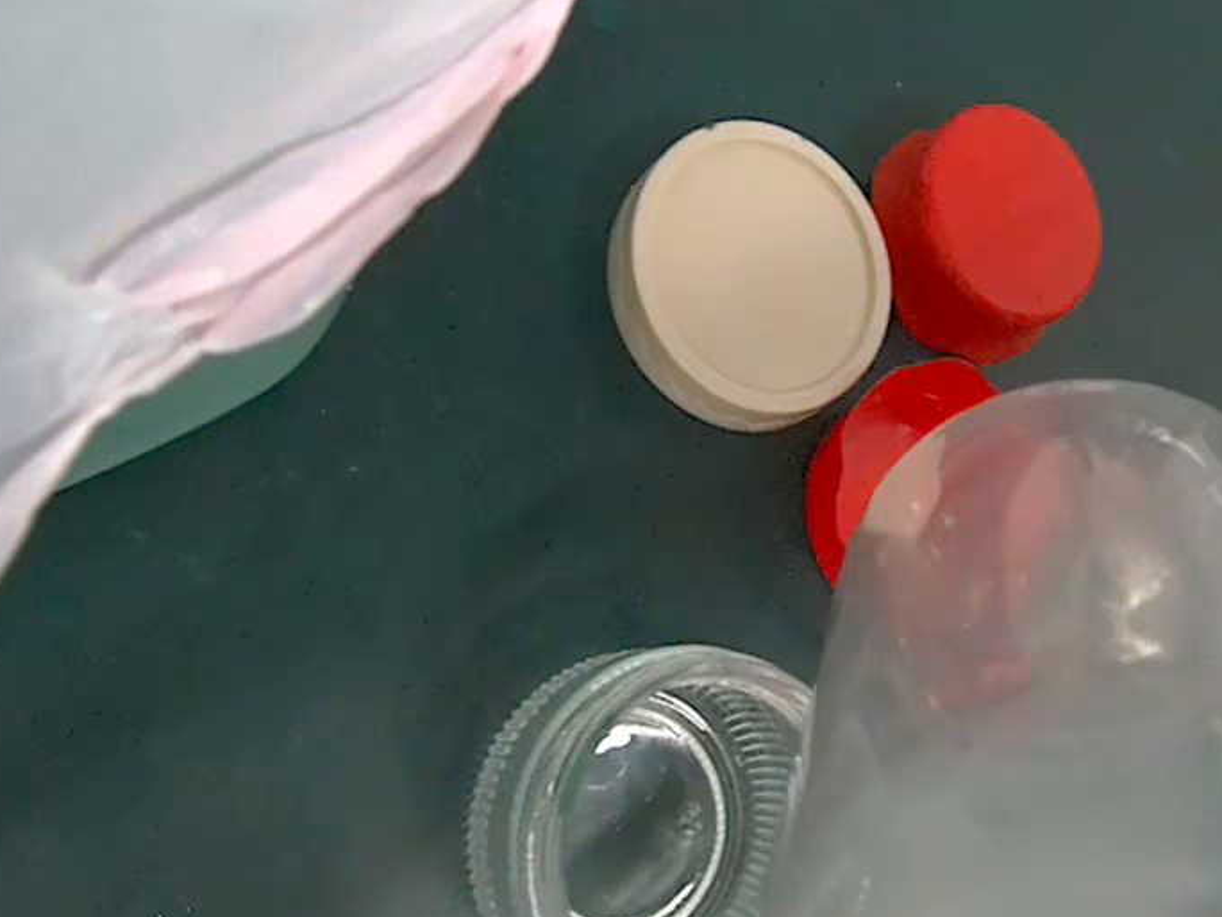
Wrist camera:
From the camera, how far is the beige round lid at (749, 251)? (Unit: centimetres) The camera is 33cm from the beige round lid at (749, 251).
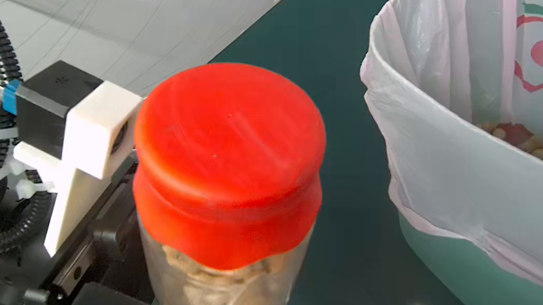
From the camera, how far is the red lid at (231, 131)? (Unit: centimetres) The camera is 10cm from the red lid at (231, 131).
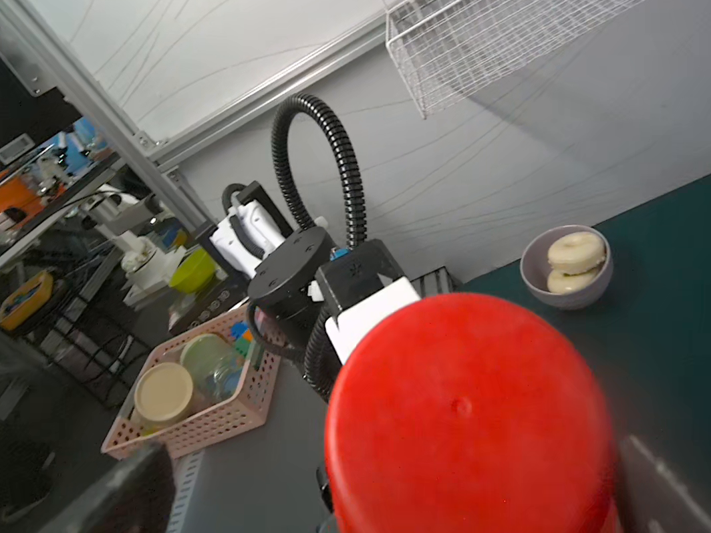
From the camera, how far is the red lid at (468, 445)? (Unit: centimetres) The camera is 10cm from the red lid at (468, 445).
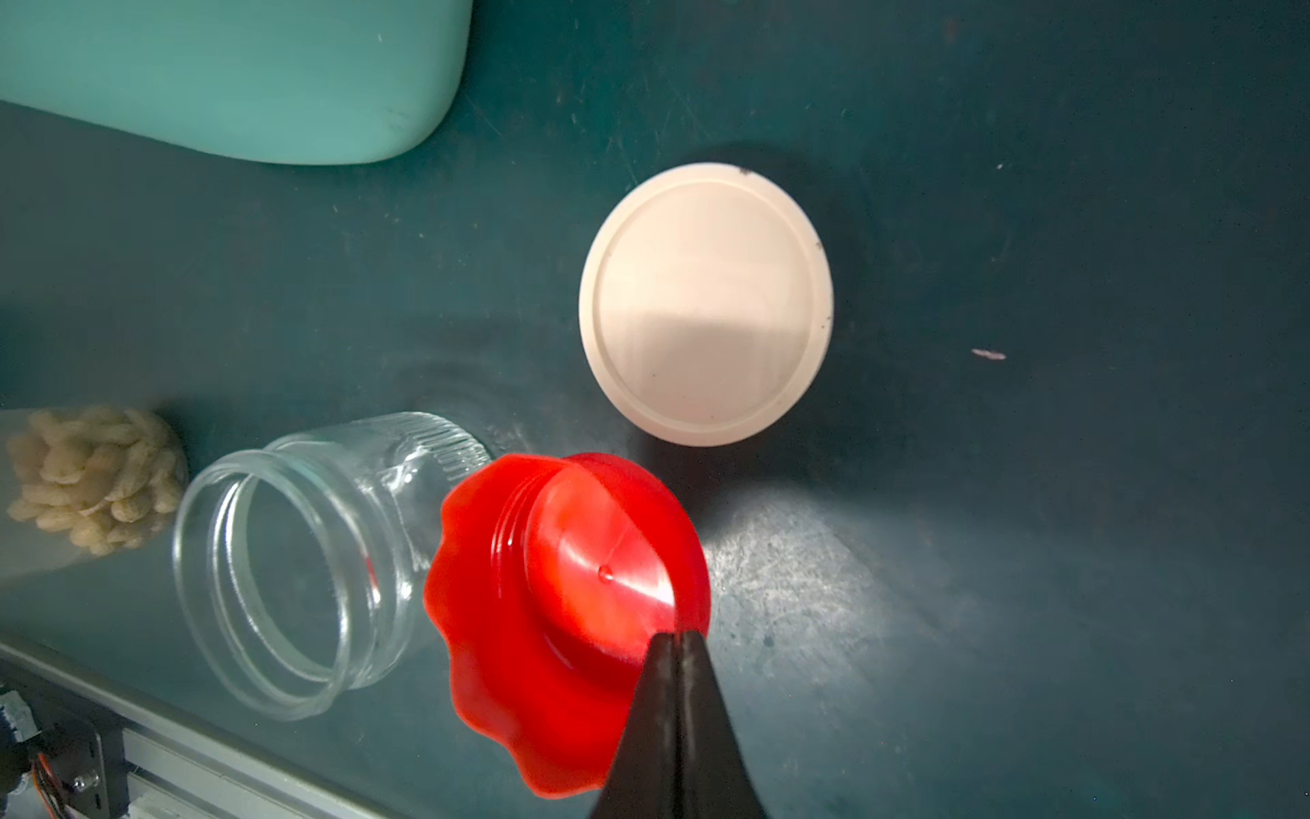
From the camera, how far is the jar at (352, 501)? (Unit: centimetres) The camera is 14cm from the jar at (352, 501).
